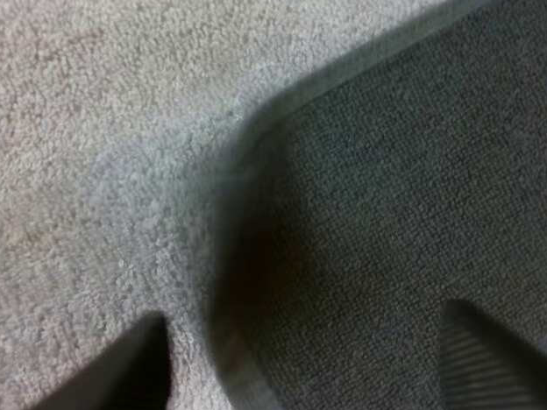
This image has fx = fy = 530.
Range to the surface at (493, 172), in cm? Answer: 19.4
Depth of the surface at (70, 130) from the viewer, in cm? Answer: 18.2
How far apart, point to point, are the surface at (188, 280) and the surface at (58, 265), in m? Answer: 0.043
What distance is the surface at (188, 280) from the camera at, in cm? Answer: 18.5
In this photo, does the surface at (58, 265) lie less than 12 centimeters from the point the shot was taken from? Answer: No
